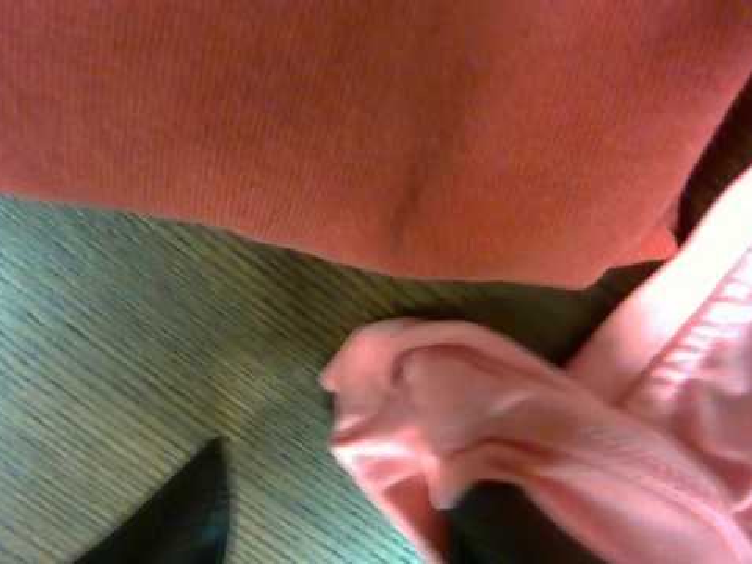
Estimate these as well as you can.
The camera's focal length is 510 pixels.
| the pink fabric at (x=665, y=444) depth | 3.6 in |
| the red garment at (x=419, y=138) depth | 2.5 in |
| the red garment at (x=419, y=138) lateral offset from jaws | 0.4 in right |
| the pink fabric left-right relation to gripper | right |
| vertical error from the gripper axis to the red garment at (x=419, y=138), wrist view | 2.4 in up |
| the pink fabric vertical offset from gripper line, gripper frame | 0.2 in up |
